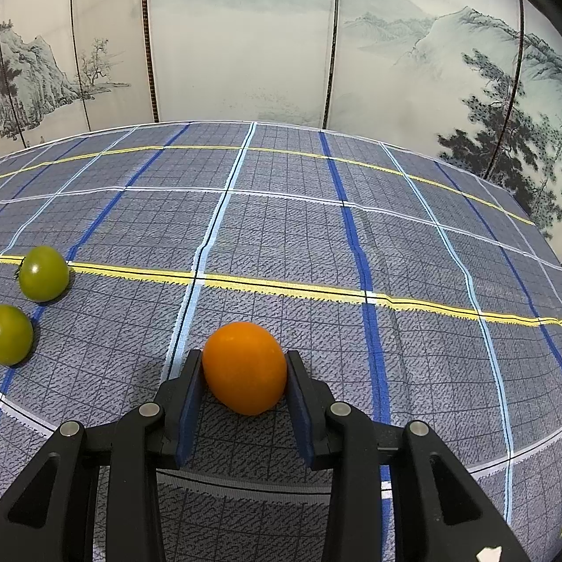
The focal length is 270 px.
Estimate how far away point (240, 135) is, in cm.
33.2
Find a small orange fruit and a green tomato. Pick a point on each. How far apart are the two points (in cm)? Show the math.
Small orange fruit: at (244, 364), depth ≈ 9.8 cm
Green tomato: at (44, 273), depth ≈ 13.4 cm
Gap across the image ≈ 12.8 cm
Depth gap = 13.4 − 9.8 = 3.6 cm
Straight-line distance = √(gap across the image² + depth gap²) = √(12.8² + 3.6²) = 13.3 cm
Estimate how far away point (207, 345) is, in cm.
10.9
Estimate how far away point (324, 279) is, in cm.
16.3
